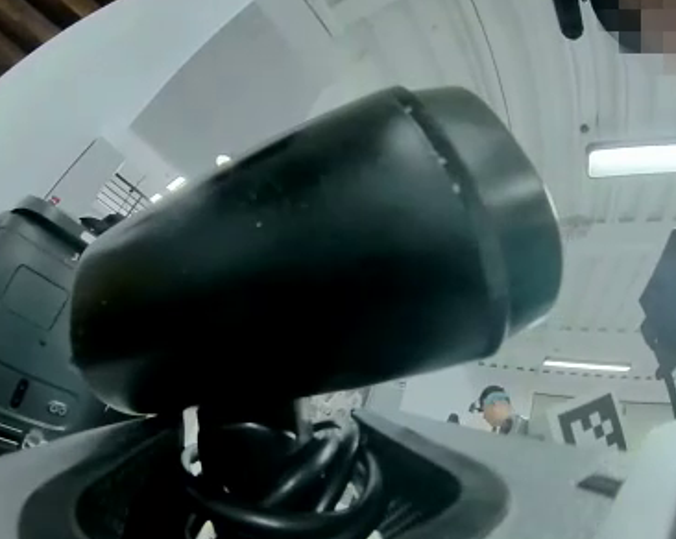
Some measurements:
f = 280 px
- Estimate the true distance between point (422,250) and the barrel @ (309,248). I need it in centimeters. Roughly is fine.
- 3 cm
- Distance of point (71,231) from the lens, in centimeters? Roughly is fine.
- 48 cm
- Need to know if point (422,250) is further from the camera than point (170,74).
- no
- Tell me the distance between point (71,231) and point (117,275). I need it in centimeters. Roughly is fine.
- 71 cm
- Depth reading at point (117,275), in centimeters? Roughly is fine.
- 8 cm
